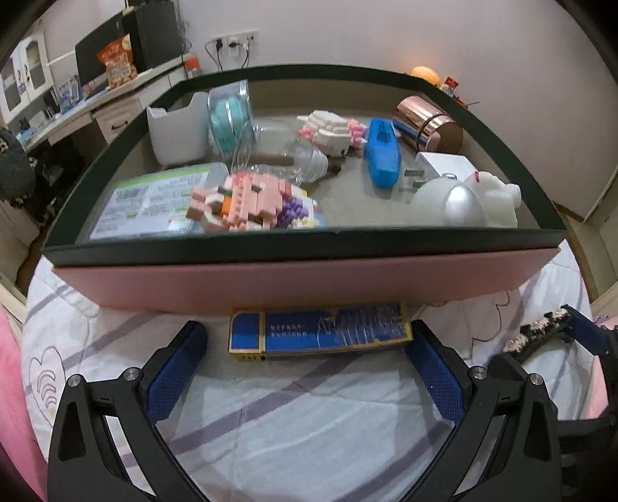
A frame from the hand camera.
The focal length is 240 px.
How far back from the lens is the spot at column 385, row 310? 3.8in
What's the distance to the spot at column 255, row 216 from the camera position? 3.4in
Camera-to-spot at column 387, row 424 range? 3.1in
Q: distance between the spot at column 387, row 424 and the spot at column 123, row 335? 5.5in
What depth does the camera see the spot at column 417, row 348 at? 3.5in
